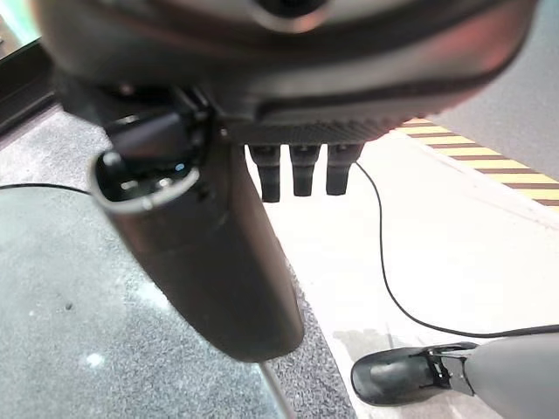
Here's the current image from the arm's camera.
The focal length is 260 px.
How far does the camera sit from the surface at (328, 379)? -> ~44.9 centimetres.
Is the surface at (212, 333) less than 10 centimetres away from where the picture was taken? -> Yes.
How far is the surface at (328, 379) located from the surface at (181, 252)? -> ~48.9 centimetres.
